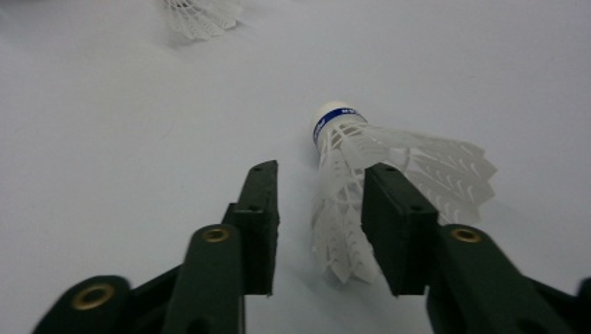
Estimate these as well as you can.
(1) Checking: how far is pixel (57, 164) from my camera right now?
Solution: 15.3 centimetres
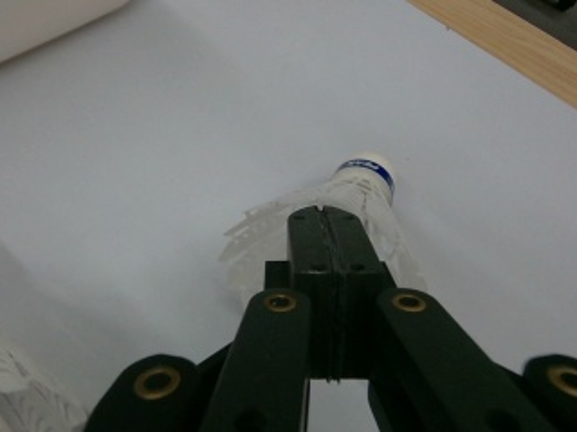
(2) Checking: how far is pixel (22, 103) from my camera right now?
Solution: 17.4 centimetres
